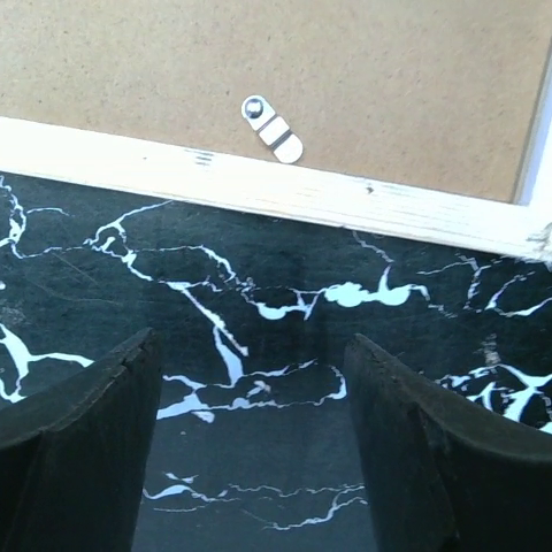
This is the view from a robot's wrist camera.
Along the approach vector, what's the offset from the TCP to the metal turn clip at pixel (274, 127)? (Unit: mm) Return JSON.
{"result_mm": 46}
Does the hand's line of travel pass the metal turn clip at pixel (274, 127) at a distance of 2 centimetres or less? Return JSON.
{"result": false}
